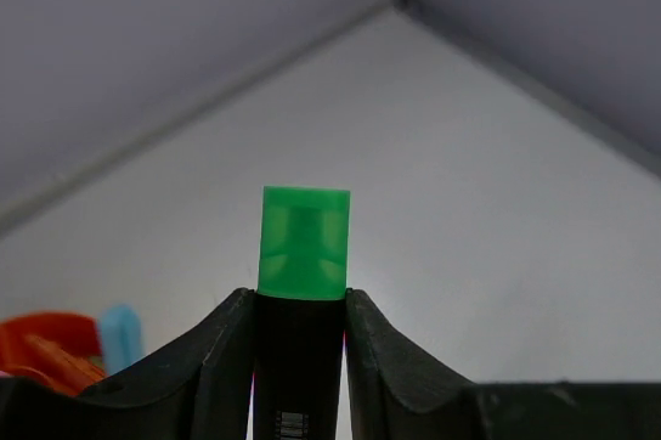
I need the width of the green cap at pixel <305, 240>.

About 2.5cm.

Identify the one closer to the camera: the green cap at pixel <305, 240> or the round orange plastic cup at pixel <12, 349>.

The green cap.

